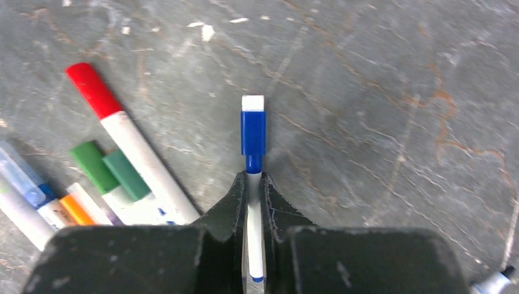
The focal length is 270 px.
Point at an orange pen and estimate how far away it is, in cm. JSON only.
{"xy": [69, 203], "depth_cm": 15.1}
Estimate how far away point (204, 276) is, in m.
0.033
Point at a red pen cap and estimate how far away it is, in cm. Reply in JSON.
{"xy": [89, 84], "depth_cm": 13.6}
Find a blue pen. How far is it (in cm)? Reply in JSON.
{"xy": [18, 174], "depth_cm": 15.0}
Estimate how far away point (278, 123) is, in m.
0.146
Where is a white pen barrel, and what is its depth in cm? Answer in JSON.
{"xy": [117, 124], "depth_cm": 14.0}
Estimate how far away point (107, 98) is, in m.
0.140
